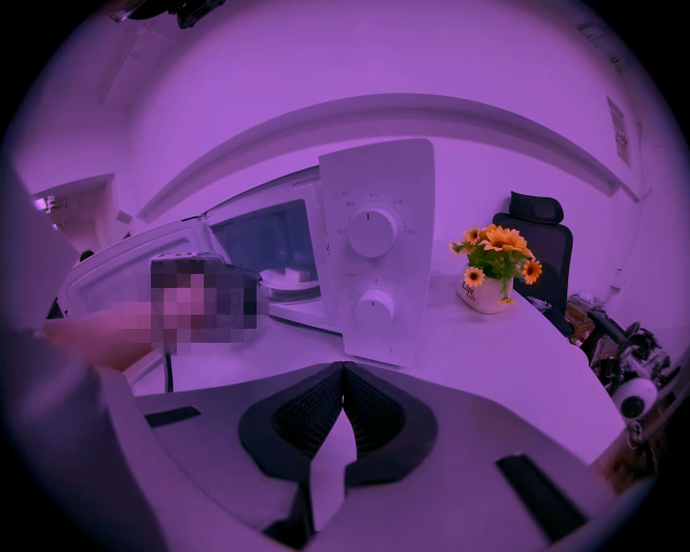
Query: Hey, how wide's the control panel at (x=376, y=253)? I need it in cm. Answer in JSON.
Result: {"value_cm": 9.1}
